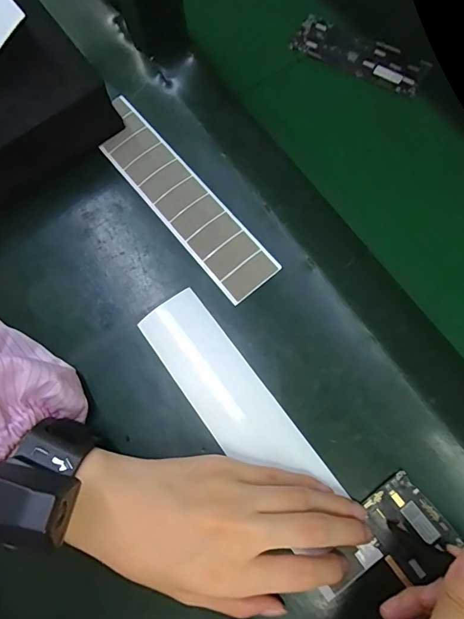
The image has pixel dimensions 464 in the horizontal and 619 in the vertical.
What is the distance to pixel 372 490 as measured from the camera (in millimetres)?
262

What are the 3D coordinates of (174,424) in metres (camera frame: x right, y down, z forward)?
(-0.040, 0.081, 0.285)

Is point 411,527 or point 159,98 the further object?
point 159,98

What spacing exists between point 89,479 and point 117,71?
0.343 metres

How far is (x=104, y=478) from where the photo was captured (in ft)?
0.768

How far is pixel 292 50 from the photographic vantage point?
0.372 m

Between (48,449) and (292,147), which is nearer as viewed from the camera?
(48,449)

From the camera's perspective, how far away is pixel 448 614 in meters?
0.194

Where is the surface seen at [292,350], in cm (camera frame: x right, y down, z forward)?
(4.4, 3.0, 29.4)

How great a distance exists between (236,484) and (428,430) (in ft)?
0.432

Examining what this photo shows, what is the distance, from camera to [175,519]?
22.5cm

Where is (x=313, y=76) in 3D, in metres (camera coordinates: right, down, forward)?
(0.073, -0.210, 0.366)

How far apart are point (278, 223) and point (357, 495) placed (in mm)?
199

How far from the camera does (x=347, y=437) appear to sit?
0.900ft

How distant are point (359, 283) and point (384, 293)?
0.062 feet

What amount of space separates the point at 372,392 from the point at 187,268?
0.162 metres

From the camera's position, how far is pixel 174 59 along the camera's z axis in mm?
360

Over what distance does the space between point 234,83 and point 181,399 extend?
0.276 meters

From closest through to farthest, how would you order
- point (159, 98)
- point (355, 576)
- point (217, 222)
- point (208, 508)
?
point (208, 508) < point (355, 576) < point (217, 222) < point (159, 98)

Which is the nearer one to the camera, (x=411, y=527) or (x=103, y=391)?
(x=411, y=527)

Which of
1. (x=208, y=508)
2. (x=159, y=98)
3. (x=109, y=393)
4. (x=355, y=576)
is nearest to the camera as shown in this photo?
(x=208, y=508)

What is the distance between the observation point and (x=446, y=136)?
0.338m

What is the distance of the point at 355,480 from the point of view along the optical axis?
10.44 inches
